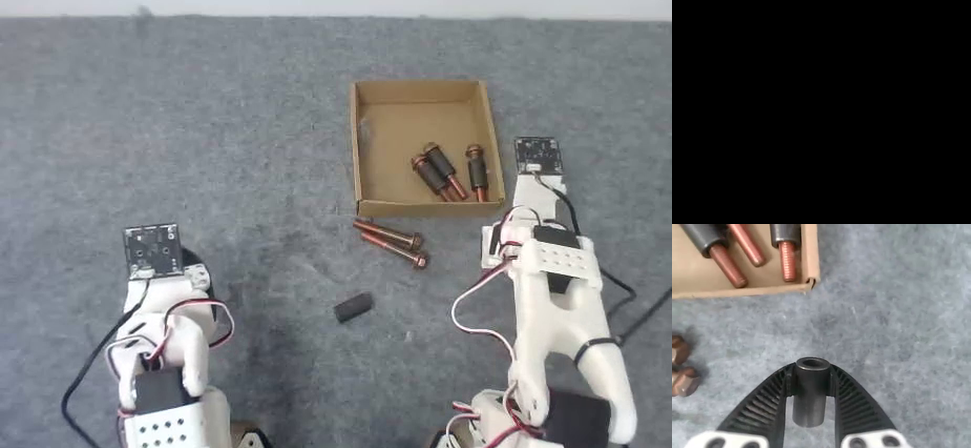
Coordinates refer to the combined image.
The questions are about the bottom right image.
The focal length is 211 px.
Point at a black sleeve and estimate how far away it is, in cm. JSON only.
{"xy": [810, 394], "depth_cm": 11.5}
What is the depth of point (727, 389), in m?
0.15
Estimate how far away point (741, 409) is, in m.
0.09
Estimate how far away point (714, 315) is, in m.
0.14
